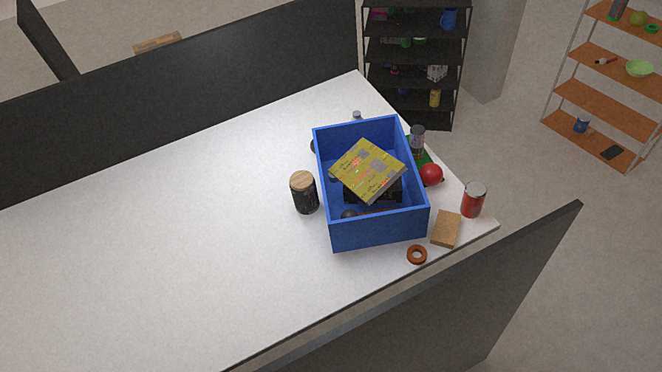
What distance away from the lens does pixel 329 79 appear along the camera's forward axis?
1.891 m

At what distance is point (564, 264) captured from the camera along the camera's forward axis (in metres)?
2.232

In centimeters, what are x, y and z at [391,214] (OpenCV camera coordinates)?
(17.5, 8.2, 122.9)

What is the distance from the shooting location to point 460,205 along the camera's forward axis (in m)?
1.390

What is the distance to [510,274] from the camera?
3.754 ft

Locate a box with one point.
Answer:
(445, 229)

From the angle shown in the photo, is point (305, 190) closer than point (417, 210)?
No

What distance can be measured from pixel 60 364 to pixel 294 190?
83.4 cm

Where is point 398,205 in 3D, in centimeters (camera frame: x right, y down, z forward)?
(22.7, 6.6, 144.1)

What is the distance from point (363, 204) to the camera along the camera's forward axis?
57.33 inches

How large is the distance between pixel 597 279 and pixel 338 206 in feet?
5.091

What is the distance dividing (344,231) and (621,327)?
63.56 inches

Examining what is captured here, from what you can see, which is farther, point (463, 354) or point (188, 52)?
point (463, 354)

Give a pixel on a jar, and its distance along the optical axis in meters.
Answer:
[304,192], 1.355 meters

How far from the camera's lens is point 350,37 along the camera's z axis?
5.852 ft

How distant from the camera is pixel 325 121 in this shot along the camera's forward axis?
1.732m

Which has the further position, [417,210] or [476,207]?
[476,207]

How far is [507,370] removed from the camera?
6.387ft

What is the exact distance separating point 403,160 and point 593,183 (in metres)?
1.680

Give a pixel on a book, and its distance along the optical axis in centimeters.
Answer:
(367, 170), 129.8 centimeters
